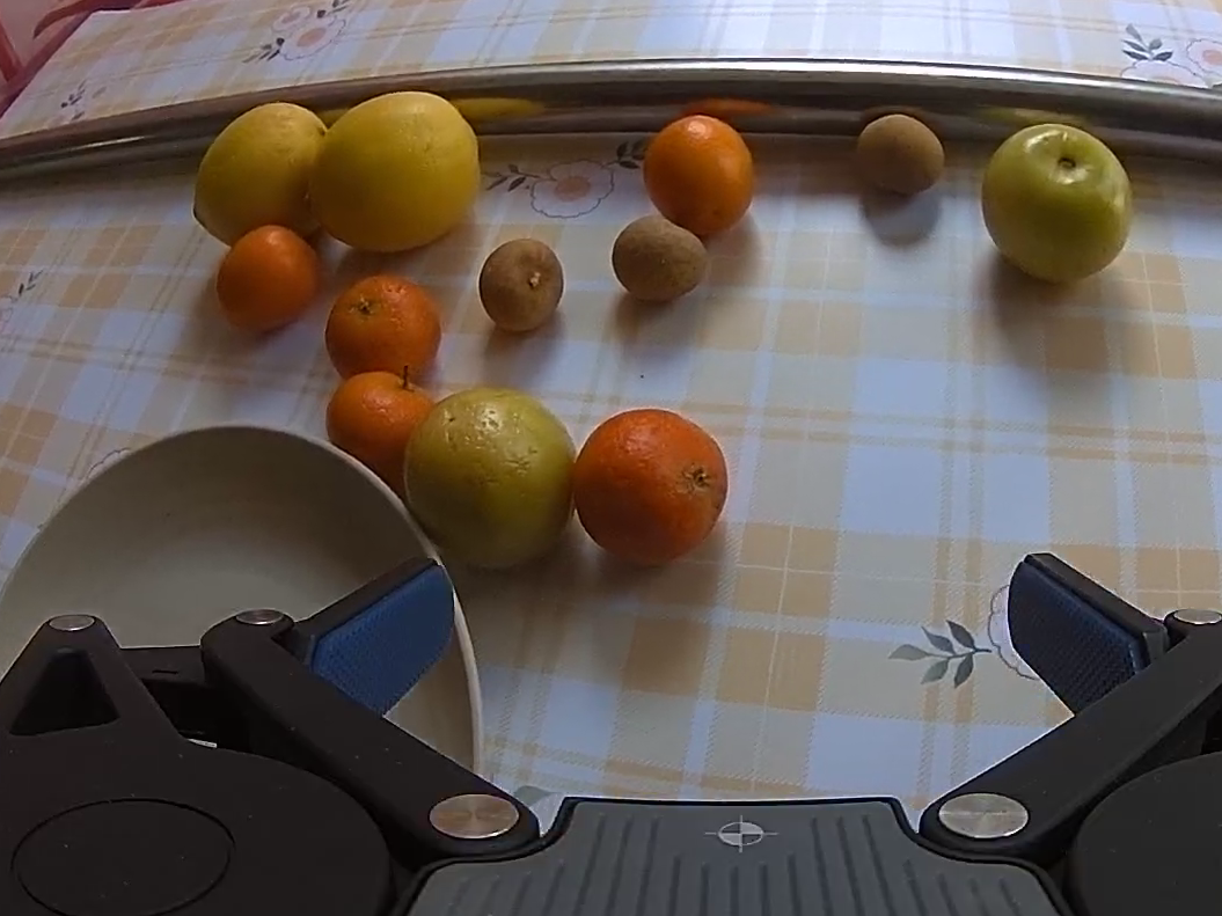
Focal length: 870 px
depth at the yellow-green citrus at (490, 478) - 0.205 m.
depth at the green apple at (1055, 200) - 0.233 m.
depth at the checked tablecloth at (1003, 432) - 0.235 m.
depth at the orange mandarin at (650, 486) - 0.205 m.
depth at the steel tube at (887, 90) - 0.285 m.
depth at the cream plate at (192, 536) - 0.236 m.
